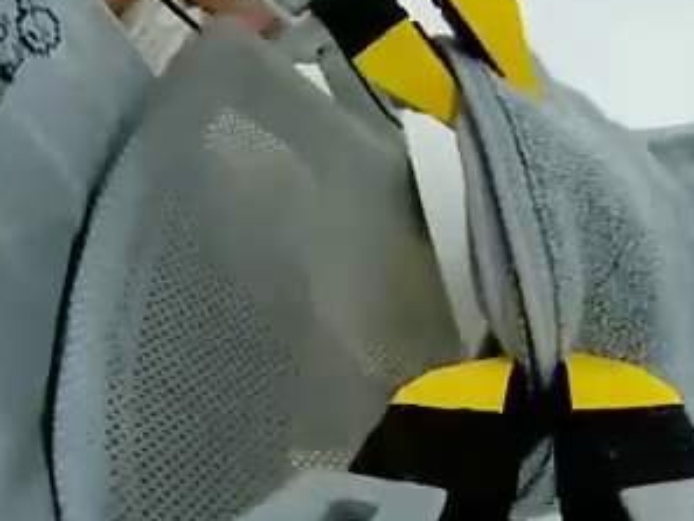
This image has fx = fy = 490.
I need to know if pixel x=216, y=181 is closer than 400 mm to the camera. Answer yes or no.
yes

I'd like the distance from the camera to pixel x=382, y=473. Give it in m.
roughly 0.075 m

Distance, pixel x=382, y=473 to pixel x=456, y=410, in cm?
roughly 2.3 cm

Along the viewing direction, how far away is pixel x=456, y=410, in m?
roughly 0.091 m

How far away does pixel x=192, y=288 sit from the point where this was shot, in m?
roughly 0.220 m

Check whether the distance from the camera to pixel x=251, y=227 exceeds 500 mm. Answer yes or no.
no

